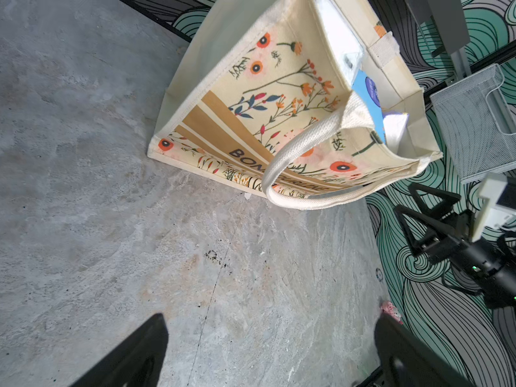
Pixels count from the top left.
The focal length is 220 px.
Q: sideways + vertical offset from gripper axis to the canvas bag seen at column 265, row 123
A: left by 0.006m and up by 0.047m
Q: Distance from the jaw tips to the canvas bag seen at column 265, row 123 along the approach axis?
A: 0.198m
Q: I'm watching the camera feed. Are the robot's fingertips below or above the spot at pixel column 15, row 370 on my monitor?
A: above
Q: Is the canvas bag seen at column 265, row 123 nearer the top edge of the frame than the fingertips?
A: yes
